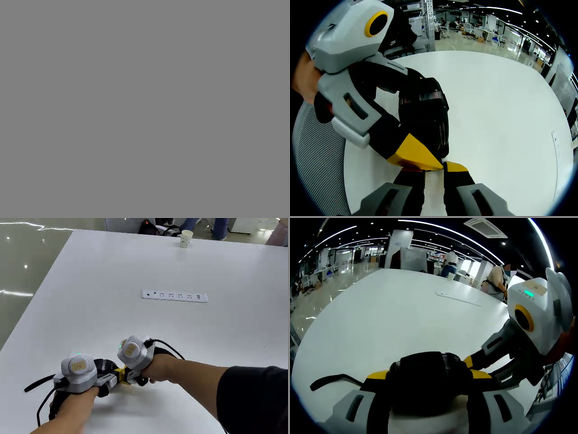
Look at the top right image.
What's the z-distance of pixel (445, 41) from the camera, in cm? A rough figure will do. From the lens, pixel (445, 41) is about 259 centimeters away.
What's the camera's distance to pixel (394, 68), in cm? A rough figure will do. Seen from the camera, pixel (394, 68) lies at a depth of 12 centimeters.
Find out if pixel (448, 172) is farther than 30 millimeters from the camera yep
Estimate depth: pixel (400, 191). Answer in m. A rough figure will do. Pixel (400, 191) appears at a camera distance of 0.05 meters.
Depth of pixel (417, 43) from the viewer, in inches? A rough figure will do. The distance from the camera to pixel (417, 43) is 30 inches.
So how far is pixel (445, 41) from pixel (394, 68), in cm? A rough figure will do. The distance of pixel (445, 41) from pixel (394, 68) is about 351 centimeters.
